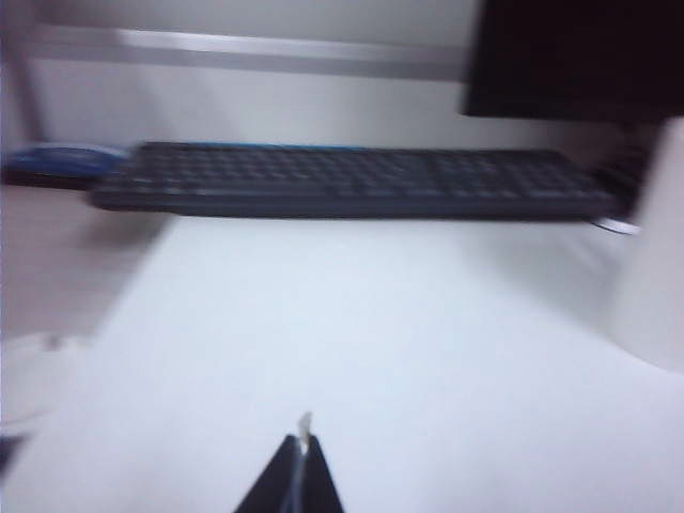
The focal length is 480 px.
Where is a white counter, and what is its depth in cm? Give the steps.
Position in the image: (353, 331)
Edges: (76, 366), (651, 366)
Size in pixels = 651 - 76 = 575 px
Actual size ~ 31.3 cm
Distance from the camera = focal length * actual size / size in pixels = 480 * 31.3 / 575 = 26.1 cm
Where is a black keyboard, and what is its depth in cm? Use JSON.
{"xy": [353, 181], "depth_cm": 42.4}
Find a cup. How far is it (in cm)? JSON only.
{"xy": [652, 279], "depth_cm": 26.2}
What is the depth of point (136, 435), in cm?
21.8
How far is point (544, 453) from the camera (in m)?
0.222
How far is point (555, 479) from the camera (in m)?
0.211
